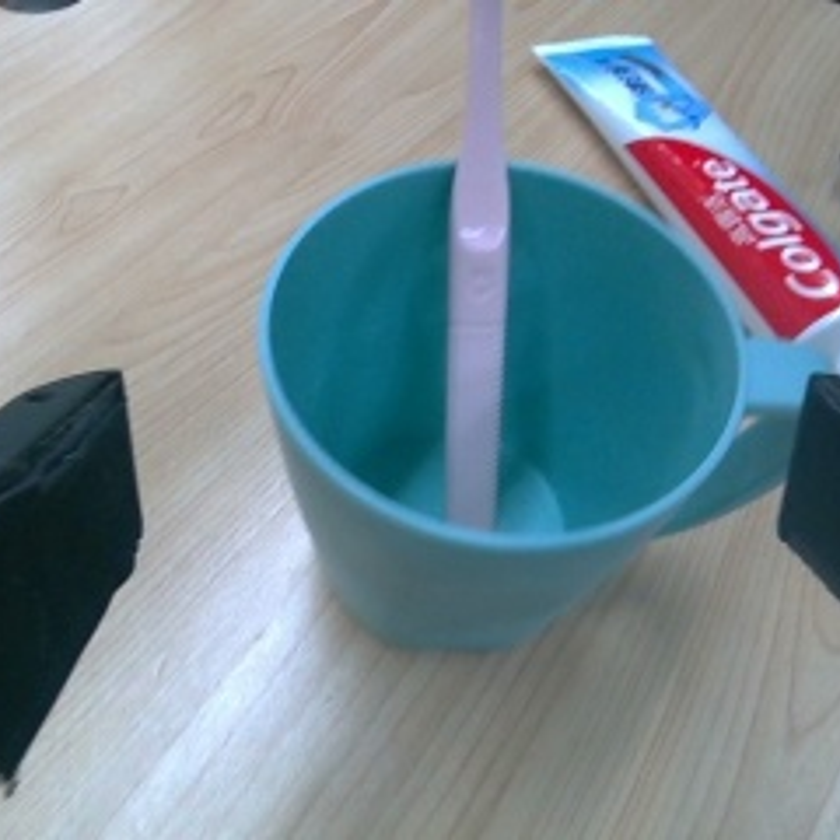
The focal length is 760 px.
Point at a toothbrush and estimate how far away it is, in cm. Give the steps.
Pixel: (481, 190)
Edges: (448, 262), (504, 264)
Size in the image = sqrt((504 - 448)^2 + (264 - 262)^2) = 56 px
True size ≈ 1.1 cm
Distance from the camera = focal length * true size / size in the image = 760 * 1.1 / 56 = 14.9 cm
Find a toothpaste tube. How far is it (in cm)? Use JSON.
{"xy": [806, 299], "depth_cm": 23.7}
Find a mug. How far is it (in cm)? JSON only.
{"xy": [652, 397], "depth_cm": 17.0}
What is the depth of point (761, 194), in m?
0.26
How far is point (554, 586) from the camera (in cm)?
13.6
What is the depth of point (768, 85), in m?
0.35
